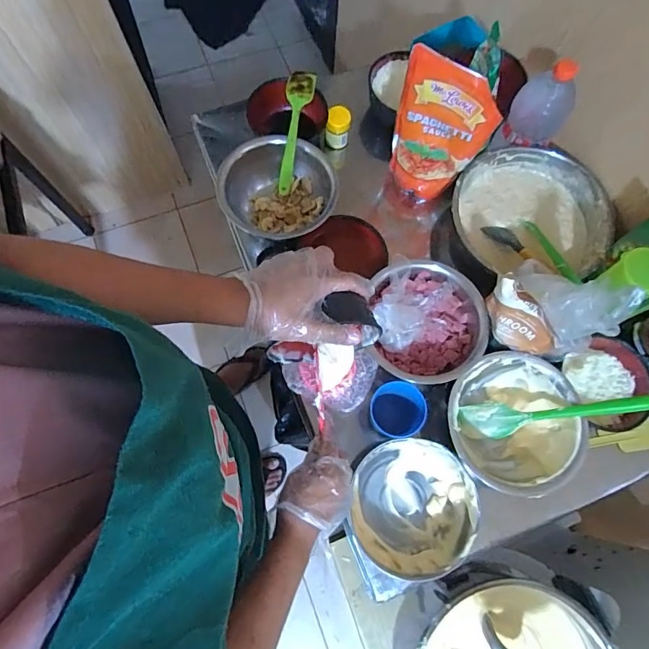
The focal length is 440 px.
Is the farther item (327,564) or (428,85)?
(327,564)

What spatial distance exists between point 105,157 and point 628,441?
151.7 cm

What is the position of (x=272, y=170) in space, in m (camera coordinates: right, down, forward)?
(-0.092, -0.272, 0.777)

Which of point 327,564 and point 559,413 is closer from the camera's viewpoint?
point 559,413

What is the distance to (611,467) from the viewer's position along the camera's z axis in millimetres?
683

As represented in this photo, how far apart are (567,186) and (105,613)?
88.7 cm

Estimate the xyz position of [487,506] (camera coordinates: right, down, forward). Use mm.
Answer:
(262, 292, 706)

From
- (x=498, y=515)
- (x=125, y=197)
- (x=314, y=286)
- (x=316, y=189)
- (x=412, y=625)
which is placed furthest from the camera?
(x=125, y=197)

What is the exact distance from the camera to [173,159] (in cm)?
146.5

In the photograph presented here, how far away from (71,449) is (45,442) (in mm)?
12

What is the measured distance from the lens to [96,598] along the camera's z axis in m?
0.16

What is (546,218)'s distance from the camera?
788mm

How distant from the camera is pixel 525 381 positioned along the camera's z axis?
2.221ft

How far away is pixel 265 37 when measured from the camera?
6.015 feet

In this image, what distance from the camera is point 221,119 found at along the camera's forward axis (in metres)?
0.84

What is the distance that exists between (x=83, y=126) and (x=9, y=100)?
0.19m

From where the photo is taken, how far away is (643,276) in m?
0.61

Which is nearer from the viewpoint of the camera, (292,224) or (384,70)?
(292,224)

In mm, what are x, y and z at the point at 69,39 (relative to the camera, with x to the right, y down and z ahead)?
(-598, -670, 1031)

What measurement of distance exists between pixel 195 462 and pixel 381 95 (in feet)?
2.81

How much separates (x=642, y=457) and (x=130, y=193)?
1573 millimetres

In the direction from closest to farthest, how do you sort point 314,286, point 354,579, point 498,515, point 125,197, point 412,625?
point 314,286
point 498,515
point 412,625
point 354,579
point 125,197

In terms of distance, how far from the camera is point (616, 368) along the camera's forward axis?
0.70 metres
